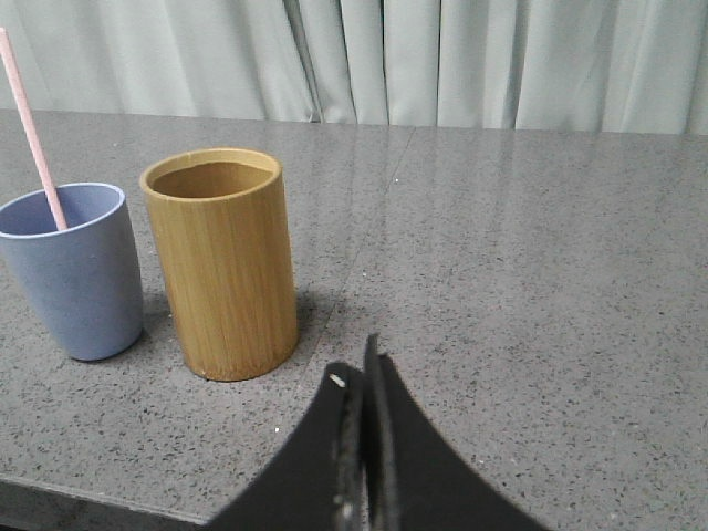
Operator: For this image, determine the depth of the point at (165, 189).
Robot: 13.3 in.
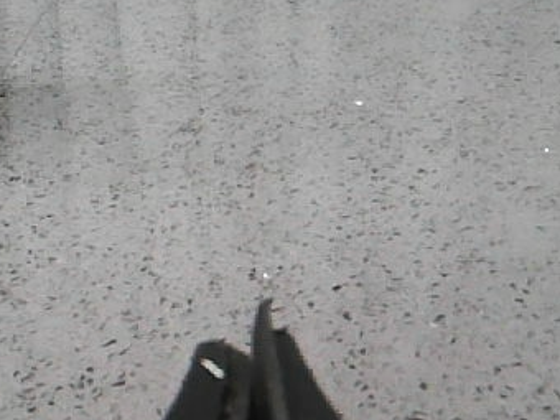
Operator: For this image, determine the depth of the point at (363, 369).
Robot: 7.8 in.
